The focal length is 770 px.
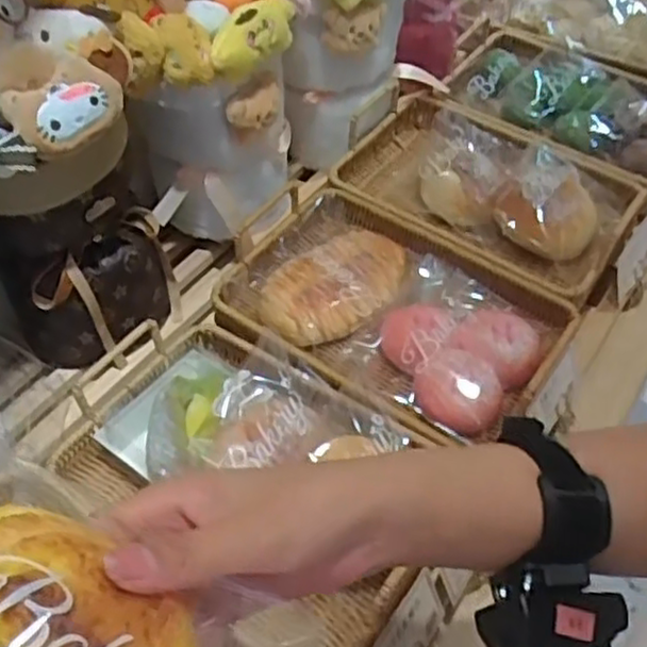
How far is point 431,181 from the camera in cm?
81.2

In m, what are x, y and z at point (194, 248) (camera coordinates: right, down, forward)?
(-0.144, -0.084, 0.852)

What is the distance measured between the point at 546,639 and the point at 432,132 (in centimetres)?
69.0

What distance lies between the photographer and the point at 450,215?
0.809 m

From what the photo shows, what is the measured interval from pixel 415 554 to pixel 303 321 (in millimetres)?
382

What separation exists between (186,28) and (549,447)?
48.4 centimetres

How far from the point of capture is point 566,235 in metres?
0.770

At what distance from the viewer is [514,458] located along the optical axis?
36.3cm

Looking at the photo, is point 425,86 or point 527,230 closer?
point 527,230

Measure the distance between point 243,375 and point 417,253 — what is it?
0.778 feet

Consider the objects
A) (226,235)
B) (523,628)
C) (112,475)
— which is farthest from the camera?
(226,235)

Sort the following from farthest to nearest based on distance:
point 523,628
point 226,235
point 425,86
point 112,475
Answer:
point 425,86
point 226,235
point 112,475
point 523,628

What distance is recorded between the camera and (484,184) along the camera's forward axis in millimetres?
809

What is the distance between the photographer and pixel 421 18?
979 mm

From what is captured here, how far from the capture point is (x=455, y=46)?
1044 mm

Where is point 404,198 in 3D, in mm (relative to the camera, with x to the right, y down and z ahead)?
(88, -136, 831)

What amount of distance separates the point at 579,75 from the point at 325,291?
48.3 centimetres

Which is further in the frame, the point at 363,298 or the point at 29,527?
the point at 363,298

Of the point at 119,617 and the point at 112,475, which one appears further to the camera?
the point at 112,475

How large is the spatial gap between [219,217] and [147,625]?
586 millimetres

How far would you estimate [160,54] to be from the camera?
645 millimetres

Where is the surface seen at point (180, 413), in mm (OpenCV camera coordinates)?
(-120, 75, 643)

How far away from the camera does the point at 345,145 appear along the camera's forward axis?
2.908ft
